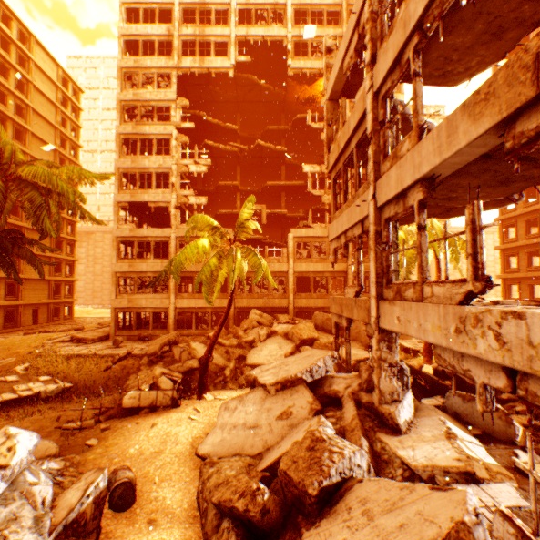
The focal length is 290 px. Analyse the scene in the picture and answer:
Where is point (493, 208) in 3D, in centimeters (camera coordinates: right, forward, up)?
(639, 857, 174)

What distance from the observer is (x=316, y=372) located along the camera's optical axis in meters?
9.58

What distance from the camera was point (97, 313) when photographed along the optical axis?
52.3 metres

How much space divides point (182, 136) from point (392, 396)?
1018 inches

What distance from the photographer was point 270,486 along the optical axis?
17.8 feet

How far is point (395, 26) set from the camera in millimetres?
6521

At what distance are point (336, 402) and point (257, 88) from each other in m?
30.1

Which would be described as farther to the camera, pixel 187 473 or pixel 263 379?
pixel 263 379

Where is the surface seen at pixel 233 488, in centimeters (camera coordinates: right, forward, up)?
(-60, 470, -358)

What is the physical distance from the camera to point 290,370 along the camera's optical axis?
31.8 feet

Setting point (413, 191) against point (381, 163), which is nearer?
point (413, 191)

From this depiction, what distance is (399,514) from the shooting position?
134 inches

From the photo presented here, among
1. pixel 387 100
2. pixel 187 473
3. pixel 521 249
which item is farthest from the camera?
pixel 521 249

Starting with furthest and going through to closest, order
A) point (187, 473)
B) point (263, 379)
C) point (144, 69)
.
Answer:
point (144, 69) > point (263, 379) > point (187, 473)

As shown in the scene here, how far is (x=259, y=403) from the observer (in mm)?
8706

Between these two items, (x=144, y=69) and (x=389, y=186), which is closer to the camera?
(x=389, y=186)

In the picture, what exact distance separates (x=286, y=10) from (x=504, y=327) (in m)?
33.3

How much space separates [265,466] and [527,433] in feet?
14.7

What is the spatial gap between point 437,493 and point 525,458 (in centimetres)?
397

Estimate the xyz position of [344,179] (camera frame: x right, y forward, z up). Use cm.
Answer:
(275, 1093, 332)

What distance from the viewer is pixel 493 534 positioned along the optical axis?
3.87m

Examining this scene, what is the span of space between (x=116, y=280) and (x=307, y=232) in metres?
16.7

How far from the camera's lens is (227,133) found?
30.7 m
